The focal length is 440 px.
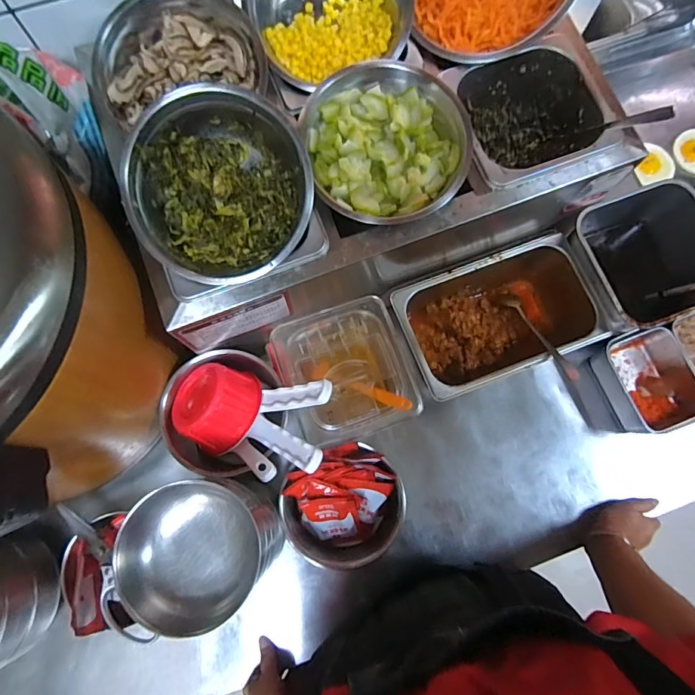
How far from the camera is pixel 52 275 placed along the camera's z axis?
1.078 ft

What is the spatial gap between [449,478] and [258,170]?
0.475 m

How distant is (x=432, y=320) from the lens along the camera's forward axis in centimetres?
65.6

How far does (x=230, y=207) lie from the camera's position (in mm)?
463

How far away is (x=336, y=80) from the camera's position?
1.564 ft

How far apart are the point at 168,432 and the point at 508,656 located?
0.436 metres

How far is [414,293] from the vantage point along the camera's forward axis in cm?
60.3

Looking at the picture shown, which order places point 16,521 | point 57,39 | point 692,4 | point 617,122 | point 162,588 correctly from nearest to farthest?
point 16,521 < point 162,588 < point 617,122 < point 57,39 < point 692,4

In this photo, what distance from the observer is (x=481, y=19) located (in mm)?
537

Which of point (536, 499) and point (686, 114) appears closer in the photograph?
point (536, 499)

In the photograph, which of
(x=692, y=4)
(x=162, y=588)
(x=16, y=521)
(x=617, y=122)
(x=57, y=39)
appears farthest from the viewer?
(x=692, y=4)

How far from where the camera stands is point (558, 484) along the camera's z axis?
2.056ft

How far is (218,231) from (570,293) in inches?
20.20

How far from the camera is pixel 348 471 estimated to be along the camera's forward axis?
21.02 inches

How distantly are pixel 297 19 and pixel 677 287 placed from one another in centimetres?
61.4

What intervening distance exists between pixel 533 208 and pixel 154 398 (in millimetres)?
571

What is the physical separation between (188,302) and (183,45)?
0.987ft

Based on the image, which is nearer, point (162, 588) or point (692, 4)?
point (162, 588)

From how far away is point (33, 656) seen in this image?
1.790 feet

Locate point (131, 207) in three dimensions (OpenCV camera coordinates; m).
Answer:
(-0.215, -0.138, 0.444)

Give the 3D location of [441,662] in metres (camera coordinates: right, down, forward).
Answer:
(0.068, 0.227, 0.305)

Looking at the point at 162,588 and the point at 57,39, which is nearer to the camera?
the point at 162,588

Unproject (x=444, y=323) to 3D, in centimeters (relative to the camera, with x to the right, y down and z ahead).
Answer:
(14.0, -3.4, 64.4)
